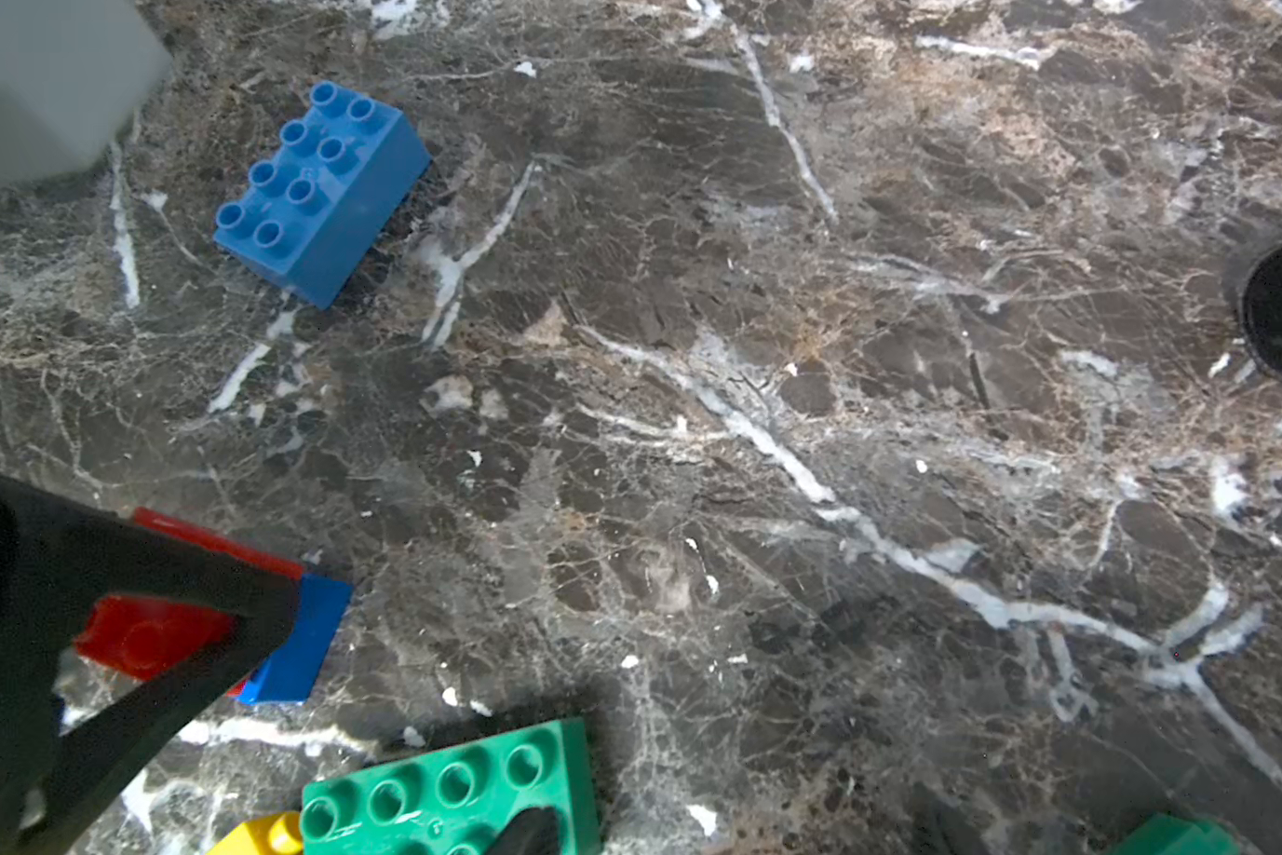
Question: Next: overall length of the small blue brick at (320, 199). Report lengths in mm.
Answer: roughly 64 mm

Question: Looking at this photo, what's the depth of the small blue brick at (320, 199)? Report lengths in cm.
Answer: roughly 19.6 cm

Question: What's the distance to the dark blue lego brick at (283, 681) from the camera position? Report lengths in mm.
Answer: roughly 168 mm

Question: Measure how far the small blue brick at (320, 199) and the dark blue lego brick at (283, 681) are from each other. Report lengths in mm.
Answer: roughly 135 mm

